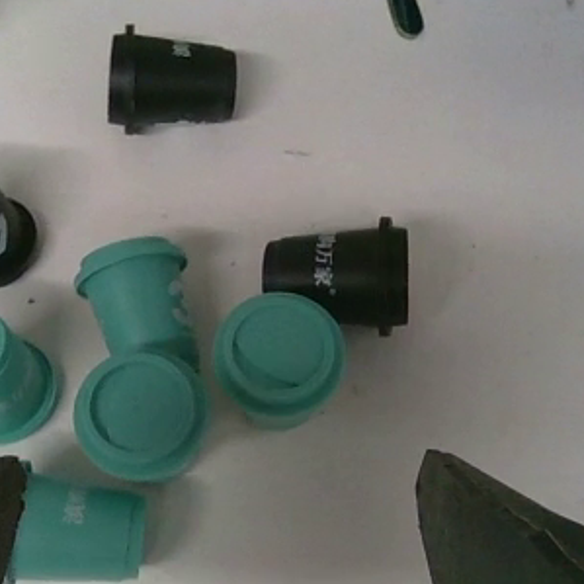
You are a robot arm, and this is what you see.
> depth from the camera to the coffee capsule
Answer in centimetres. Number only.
20.4
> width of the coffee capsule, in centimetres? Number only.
3.4
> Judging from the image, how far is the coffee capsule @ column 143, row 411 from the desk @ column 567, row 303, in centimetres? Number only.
14.6
